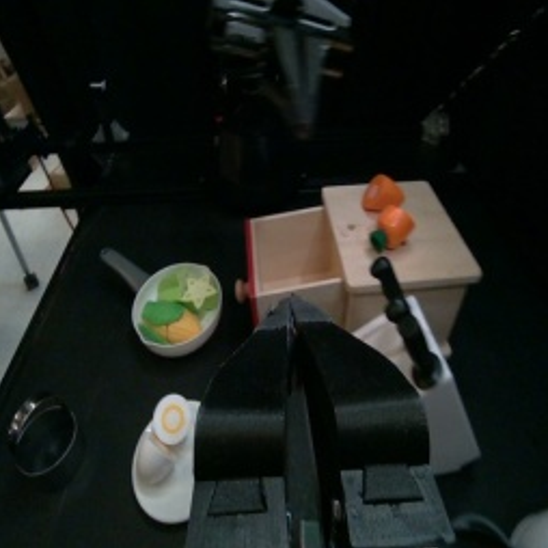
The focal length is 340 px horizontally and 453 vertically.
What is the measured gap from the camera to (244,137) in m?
0.578

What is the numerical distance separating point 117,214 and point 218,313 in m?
0.314

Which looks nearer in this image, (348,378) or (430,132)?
(348,378)

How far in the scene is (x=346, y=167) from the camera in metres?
0.720

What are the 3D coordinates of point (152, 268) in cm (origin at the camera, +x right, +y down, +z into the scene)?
(-19.4, -0.7, 53.9)

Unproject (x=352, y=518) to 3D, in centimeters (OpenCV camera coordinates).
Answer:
(1.5, 3.6, 6.6)

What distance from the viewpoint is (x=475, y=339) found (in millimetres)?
457

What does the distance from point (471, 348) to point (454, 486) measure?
0.530 feet

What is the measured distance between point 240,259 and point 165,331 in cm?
16.3

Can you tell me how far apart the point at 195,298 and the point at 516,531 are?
39.5 centimetres

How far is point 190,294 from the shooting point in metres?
0.467

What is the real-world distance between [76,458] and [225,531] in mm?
354

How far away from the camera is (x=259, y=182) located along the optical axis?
61.4 centimetres

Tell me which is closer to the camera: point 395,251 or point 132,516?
point 132,516

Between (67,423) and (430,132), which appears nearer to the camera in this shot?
(67,423)

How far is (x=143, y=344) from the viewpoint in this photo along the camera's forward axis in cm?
45.3

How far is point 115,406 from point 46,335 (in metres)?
0.149

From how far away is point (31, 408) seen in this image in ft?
1.135

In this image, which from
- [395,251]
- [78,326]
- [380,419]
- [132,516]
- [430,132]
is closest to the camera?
[380,419]

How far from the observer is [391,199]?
0.420 m

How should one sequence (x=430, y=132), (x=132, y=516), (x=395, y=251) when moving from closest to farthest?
1. (x=132, y=516)
2. (x=395, y=251)
3. (x=430, y=132)

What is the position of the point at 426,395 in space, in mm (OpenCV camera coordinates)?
(128, 77, 283)

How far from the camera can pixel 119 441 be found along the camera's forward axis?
371 mm
